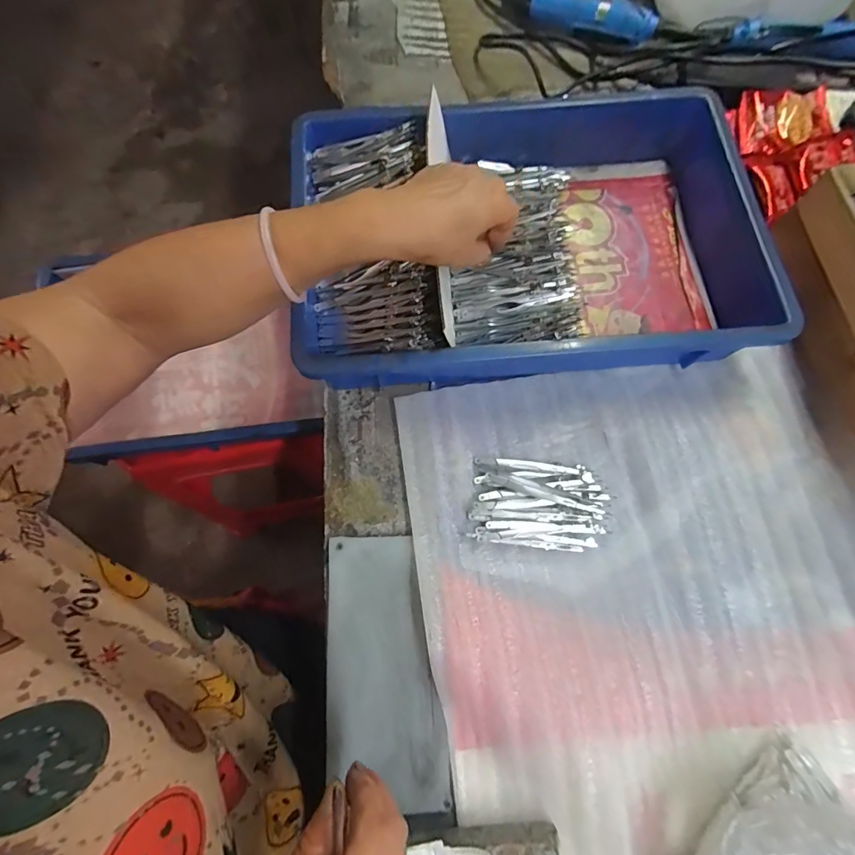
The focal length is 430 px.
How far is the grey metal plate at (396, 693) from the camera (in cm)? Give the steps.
Edges: (396, 535), (405, 815)
Actual size ≈ 22.1 cm
Size in the image = √((405 − 396)² + (815 − 535)²) = 280 px
Distance from the camera = focal length × actual size ÷ size in the image = 430 × 22.1 ÷ 280 = 33.9 cm
